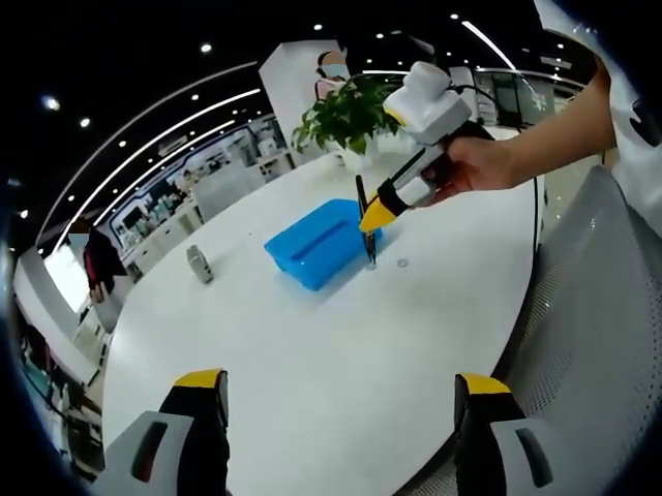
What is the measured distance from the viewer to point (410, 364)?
18.7cm

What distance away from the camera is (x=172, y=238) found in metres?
1.944

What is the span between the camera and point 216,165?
165.08 inches

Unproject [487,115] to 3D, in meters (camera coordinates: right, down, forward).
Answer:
(3.526, -3.705, 3.447)

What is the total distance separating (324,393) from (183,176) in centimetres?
567.2

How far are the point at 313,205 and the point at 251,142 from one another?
17.139 ft

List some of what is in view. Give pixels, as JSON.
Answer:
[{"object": "mesh chair", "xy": [590, 342]}, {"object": "container", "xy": [322, 243]}]

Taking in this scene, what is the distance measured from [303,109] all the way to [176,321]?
2.990 m

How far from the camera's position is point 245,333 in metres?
0.283

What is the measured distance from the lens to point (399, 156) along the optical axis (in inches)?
28.50

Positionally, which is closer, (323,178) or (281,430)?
(281,430)

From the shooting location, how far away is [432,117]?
5.99 inches

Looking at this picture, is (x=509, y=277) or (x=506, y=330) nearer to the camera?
(x=506, y=330)

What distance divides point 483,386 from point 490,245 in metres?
0.256

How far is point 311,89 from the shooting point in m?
2.072

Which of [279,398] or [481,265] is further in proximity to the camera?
[481,265]

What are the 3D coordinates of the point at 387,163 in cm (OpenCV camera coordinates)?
(15.4, -35.9, 68.5)

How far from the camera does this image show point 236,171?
1469 millimetres
